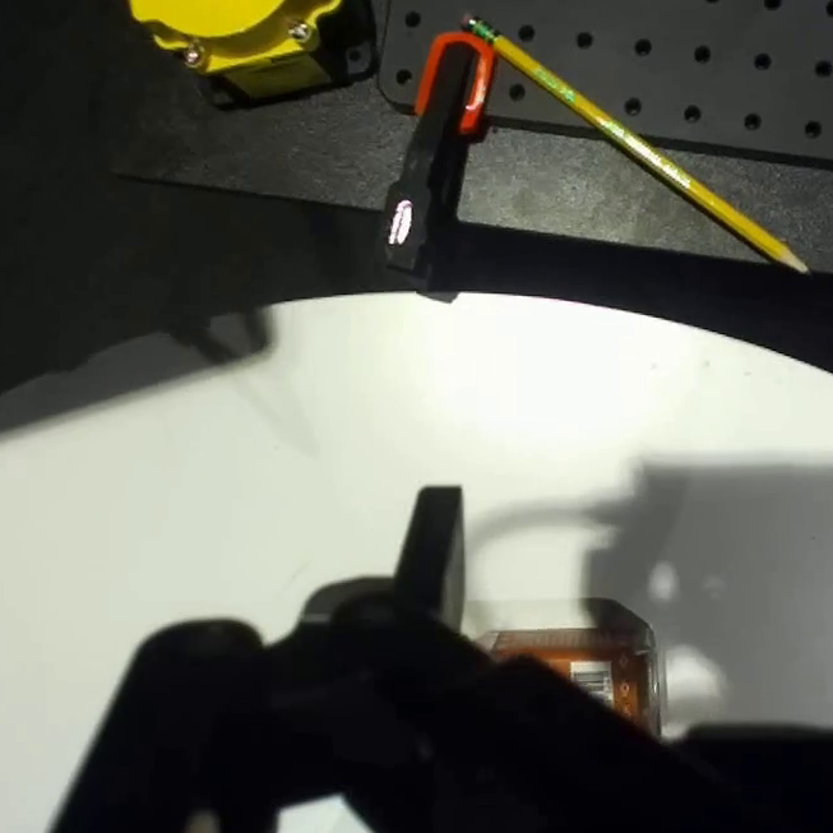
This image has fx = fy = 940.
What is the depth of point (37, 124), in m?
1.304
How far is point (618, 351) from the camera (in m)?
0.440
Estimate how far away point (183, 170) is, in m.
0.430
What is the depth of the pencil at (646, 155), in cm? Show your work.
Actual size ≈ 17.6 cm
Opposite edges: (464, 20), (804, 272)
Apparent size = sqrt((804 - 464)^2 + (272 - 20)^2) = 423 px
Distance = focal length * actual size / apparent size = 940 * 17.6 / 423 = 39.1 cm
